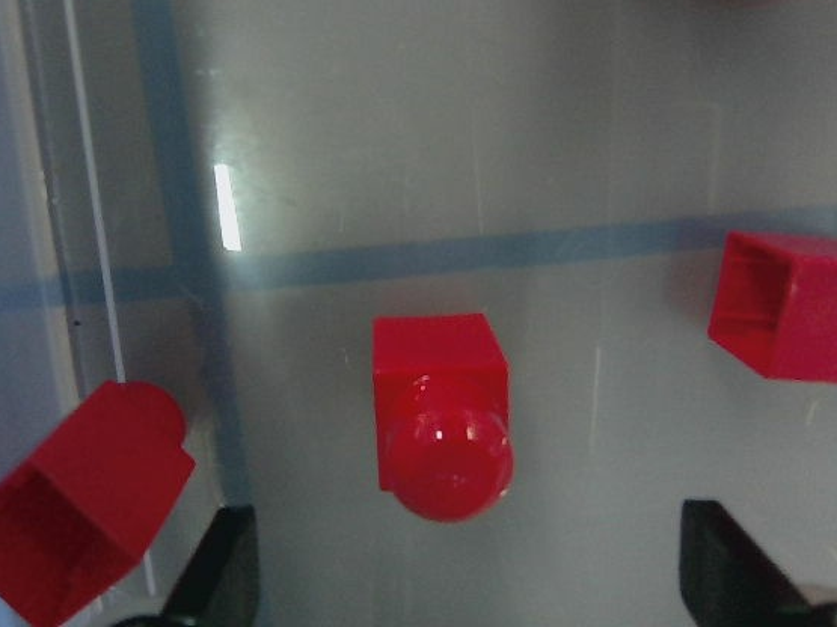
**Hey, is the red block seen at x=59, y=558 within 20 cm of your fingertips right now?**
Yes.

